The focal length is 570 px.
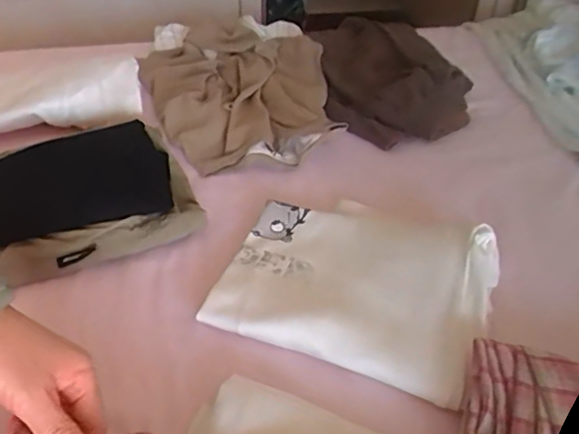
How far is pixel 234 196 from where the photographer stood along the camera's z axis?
0.610m

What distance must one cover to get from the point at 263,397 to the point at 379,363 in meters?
0.096

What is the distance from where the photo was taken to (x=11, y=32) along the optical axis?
1.201m

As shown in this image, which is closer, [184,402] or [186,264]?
[184,402]

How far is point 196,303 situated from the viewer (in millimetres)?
505

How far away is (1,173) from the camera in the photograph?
58.7 centimetres

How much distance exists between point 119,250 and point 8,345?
0.683ft

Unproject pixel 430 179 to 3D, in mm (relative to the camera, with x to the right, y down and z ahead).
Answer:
(165, -44, 669)

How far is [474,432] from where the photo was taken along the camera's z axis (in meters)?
0.398

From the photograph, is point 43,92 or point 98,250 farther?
point 43,92

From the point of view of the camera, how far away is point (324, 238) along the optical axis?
560mm

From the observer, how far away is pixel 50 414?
1.094ft

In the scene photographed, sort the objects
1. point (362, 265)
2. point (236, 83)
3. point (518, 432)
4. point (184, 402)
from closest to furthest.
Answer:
point (518, 432), point (184, 402), point (362, 265), point (236, 83)

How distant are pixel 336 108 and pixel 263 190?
8.08 inches

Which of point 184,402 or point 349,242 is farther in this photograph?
point 349,242

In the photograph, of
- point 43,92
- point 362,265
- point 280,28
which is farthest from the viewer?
point 280,28

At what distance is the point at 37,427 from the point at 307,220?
32.4 centimetres

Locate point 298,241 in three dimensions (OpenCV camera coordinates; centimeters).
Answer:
(0.9, 2.4, 55.6)

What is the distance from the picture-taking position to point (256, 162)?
0.652 meters

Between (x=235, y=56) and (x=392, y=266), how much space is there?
0.447 metres

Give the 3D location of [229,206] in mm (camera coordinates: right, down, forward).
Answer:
(-63, -11, 599)

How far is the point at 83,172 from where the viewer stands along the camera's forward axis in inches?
23.91

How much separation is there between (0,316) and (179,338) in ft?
0.548
